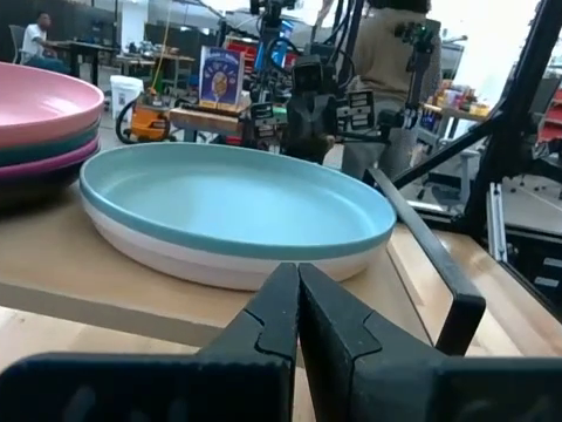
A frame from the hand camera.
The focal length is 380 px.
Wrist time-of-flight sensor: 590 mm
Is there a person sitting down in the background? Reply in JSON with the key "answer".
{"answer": "yes"}
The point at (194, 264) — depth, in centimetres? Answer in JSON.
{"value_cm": 16.8}
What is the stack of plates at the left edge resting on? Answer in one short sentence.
The stack of plates is resting on a light wooden surface.
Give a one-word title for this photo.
Workshop
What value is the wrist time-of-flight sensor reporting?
It reads 590 mm.
